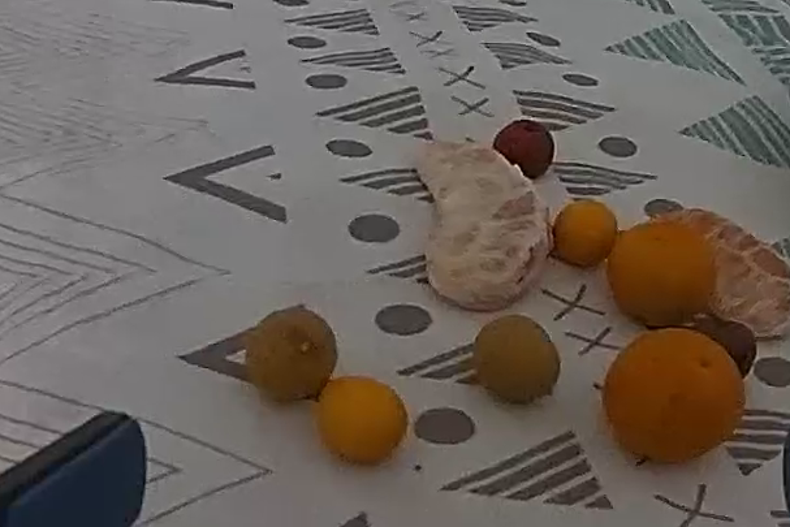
In the camera view, does sliding the small orange fruit at (x=670, y=393) toward the red fruit at (x=518, y=141) mean moving it right or left?
Answer: Left.
If the small orange fruit at (x=670, y=393) tows the red fruit at (x=518, y=141) behind it, which way is the pair heading in the image, left or right?
Answer: Right.
